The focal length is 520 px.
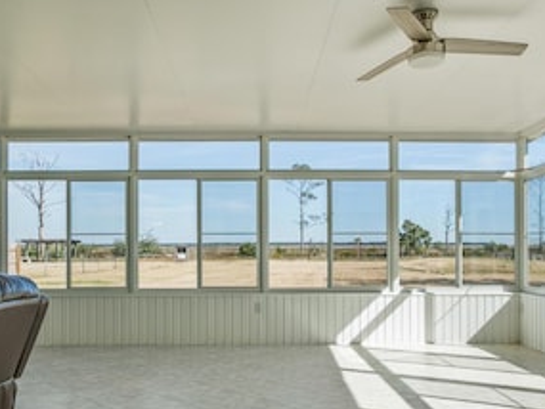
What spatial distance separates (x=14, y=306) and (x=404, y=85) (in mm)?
3809

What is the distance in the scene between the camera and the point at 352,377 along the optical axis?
16.2 ft

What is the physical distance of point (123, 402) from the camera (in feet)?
13.6

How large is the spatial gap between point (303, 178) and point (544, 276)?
10.5ft

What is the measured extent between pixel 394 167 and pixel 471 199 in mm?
1098

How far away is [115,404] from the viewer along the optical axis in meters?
4.10

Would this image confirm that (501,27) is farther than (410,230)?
No

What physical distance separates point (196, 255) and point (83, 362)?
193cm

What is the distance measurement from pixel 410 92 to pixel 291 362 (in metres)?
3.06

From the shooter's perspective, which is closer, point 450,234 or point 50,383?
point 50,383

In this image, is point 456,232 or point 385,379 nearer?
point 385,379

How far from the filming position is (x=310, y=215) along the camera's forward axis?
6.84m

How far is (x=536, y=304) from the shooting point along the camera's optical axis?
6.28 metres

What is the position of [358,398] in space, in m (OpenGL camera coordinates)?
(0.72, -1.64, -4.24)

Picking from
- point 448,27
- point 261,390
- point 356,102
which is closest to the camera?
point 448,27

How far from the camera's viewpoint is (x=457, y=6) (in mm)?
3329

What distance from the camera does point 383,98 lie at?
211 inches

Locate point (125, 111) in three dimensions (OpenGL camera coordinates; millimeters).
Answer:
(-1640, 1009, -5827)

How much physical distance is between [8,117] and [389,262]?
16.3 ft

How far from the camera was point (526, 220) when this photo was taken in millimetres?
6711

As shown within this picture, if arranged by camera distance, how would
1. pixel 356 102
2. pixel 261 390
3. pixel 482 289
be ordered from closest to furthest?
1. pixel 261 390
2. pixel 356 102
3. pixel 482 289

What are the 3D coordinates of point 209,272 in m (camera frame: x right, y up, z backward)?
(-0.83, -0.92, -6.76)

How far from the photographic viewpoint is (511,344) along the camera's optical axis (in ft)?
21.3
